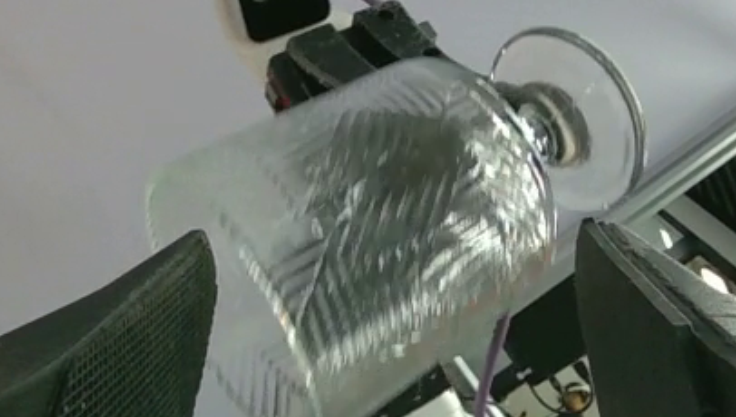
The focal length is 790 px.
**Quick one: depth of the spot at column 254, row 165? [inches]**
6.9 inches

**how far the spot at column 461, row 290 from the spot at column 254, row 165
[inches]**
2.2 inches

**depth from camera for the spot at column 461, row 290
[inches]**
7.2 inches

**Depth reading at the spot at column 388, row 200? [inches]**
7.1 inches

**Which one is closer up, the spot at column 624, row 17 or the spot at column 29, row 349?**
The spot at column 29, row 349

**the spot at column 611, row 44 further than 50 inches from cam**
No

